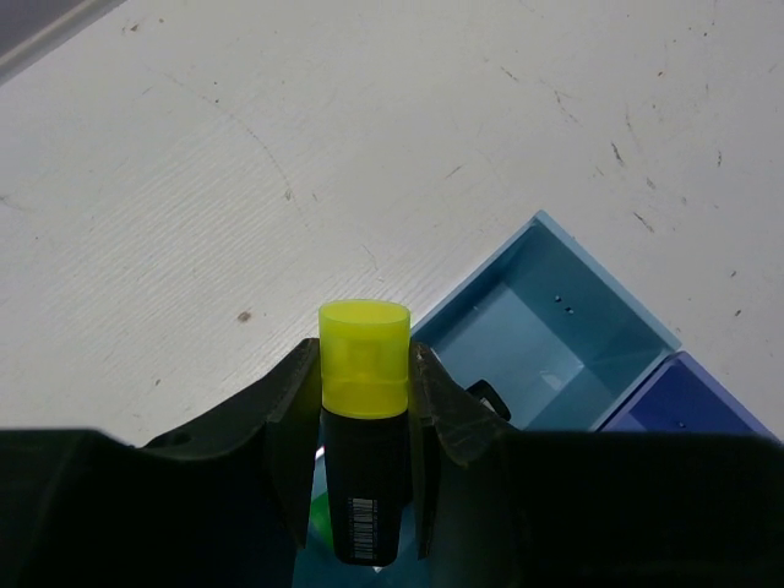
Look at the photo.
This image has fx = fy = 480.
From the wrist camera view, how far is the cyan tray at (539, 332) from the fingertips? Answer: 14 cm
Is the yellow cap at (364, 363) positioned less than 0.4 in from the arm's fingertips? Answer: Nope
